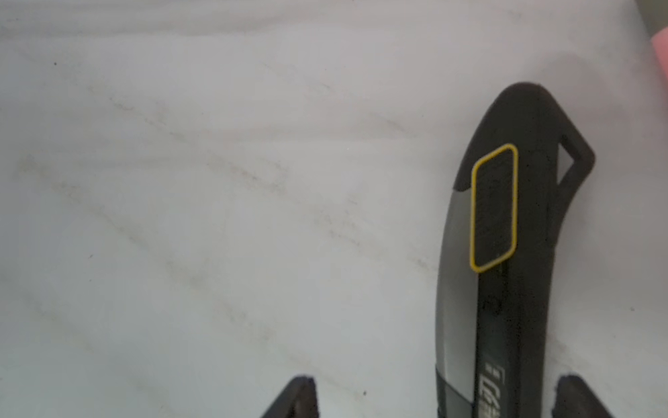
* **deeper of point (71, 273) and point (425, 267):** Point (71, 273).
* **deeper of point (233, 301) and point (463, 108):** Point (233, 301).
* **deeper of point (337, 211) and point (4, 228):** Point (4, 228).
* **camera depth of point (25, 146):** 8.8 inches.
